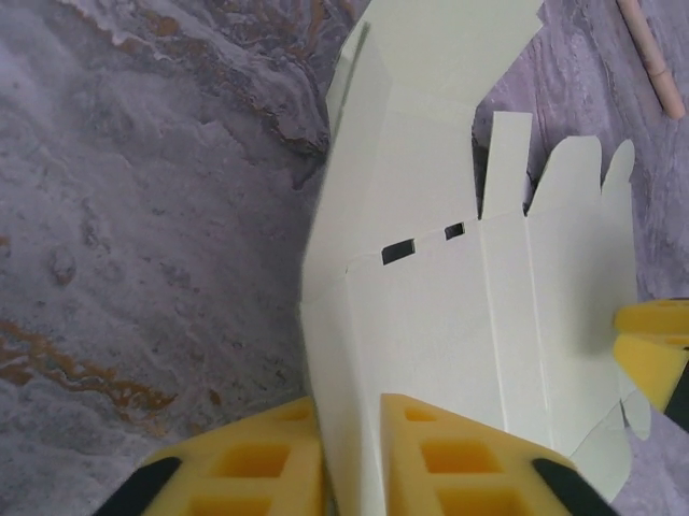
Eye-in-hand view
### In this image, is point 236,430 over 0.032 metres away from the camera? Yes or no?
yes

